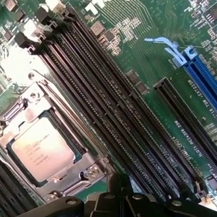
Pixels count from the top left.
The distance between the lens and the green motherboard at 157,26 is 5.4 inches.
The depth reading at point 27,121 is 6.5 inches.
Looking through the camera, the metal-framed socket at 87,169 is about 6.3 inches away.
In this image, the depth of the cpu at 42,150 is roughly 6.5 inches.
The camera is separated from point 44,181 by 6.8 inches.
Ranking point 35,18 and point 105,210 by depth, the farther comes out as point 35,18.
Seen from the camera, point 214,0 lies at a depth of 5.0 inches.
